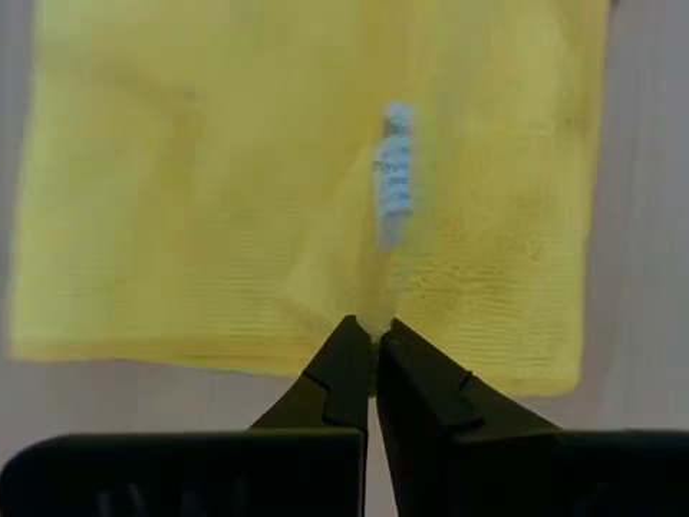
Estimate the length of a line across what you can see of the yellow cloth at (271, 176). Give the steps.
True span ≈ 17.4 cm
Edges: (24, 159), (591, 199)
Span in the image = √((591 - 24)² + (199 - 159)²) = 568 px
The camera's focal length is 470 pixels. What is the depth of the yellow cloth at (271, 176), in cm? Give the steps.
Distance from the camera = focal length · true span / span in the image = 470 · 17.4 / 568 = 14.4 cm
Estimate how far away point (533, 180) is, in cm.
13.1
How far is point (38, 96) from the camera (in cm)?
14.7
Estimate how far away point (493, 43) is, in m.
0.130
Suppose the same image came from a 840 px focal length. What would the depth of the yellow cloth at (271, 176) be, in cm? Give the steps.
Distance from the camera = focal length · true span / span in the image = 840 · 17.4 / 568 = 25.7 cm
